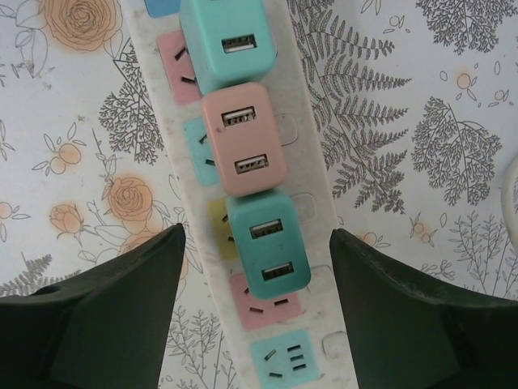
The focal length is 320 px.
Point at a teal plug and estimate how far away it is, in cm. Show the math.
Location: (263, 219)
Opposite edges: (257, 194), (282, 295)
Size in the image = sqrt((282 - 257)^2 + (295 - 194)^2) = 104 px
Actual size: about 4.2 cm
Distance from the camera = focal length * actual size / size in the image = 320 * 4.2 / 104 = 12.9 cm
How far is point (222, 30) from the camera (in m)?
0.110
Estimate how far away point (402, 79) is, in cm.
19.4
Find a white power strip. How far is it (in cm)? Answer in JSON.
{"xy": [306, 185], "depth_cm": 16.6}
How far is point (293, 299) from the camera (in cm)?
17.5
